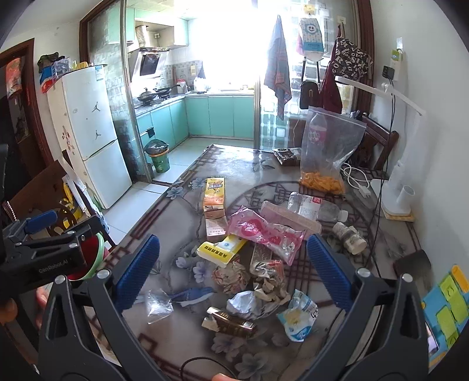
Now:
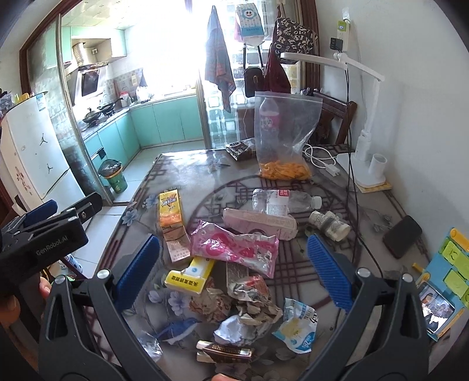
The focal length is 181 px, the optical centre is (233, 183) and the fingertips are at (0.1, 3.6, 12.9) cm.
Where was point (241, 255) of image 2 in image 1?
[269, 240]
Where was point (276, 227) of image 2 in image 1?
[303, 227]
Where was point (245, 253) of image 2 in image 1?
[273, 240]
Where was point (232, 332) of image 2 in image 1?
[243, 303]
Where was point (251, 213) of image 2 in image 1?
[285, 210]
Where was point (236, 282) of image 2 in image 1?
[260, 261]
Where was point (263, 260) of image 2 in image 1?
[286, 249]
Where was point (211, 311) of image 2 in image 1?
[230, 282]
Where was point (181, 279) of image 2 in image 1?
[212, 249]
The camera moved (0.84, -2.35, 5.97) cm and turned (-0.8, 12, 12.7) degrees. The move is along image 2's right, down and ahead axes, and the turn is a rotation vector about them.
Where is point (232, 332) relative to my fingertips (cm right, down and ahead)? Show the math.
Match in image 1: (243, 303)
Lens distortion: too large to triangulate
Estimated depth ~ 19.3 cm
Right of the camera ~ -0.2 cm
Down from the camera ~ 21.4 cm
From the fingertips = (right, down, depth) - fingertips = (-0.2, 21.4, 19.3) - (0.1, 3.6, 12.9) = (-0.3, 17.8, 6.4) cm
Between the fingers? no
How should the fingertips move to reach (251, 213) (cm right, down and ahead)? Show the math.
Match in image 1: (285, 210)
Lens distortion: small
Without the rotation = (285, 210) rotated by (0.8, -12, -12.7) degrees = (250, 199)
Disparity in y = 199 - 213 = -14 px
Pixels from centre = 199 - 183 = 16 px
Depth = (focal length * move down - pixels from centre * move ahead) / disparity = (181 * (-2.35) - 16 * 5.97) / (-14) = (-425.35 - 95.52) / (-14) = -520.87 / (-14) = 37.2 cm
Right of the camera = (x - centre x) * depth / focal length = (251 - 233) * 37.2 / 181 = 3.7 cm
Down from the camera = (y - centre y) * depth / focal length = (213 - 183) * 37.2 / 181 = 6.2 cm
From the fingertips = (right, down, depth) - fingertips = (3.7, 6.2, 37.2) - (0.1, 3.6, 12.9) = (3.6, 2.6, 24.3) cm
Between the fingers? no
